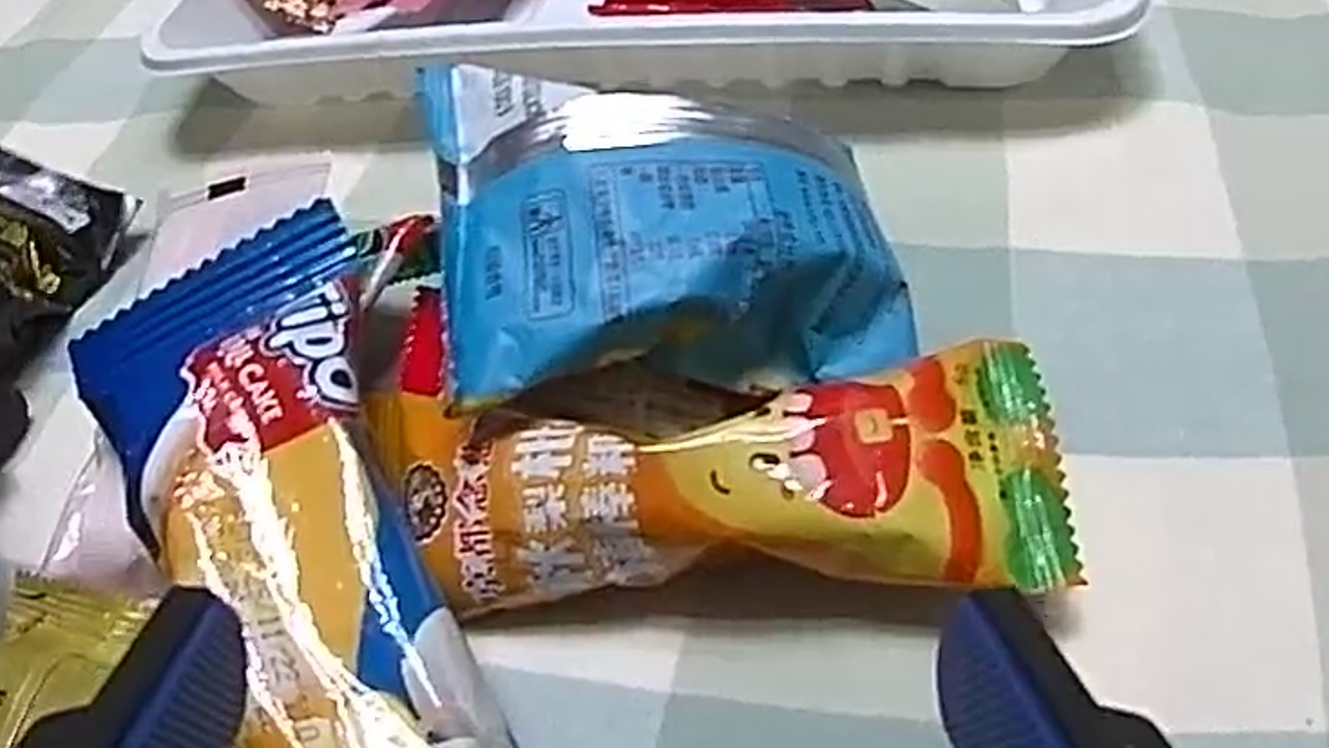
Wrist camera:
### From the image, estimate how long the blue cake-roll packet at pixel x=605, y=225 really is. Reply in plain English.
The real-world length of the blue cake-roll packet at pixel x=605, y=225 comes to approximately 7.7 centimetres.

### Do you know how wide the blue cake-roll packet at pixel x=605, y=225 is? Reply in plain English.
Side to side, the width of the blue cake-roll packet at pixel x=605, y=225 is about 5.1 centimetres.

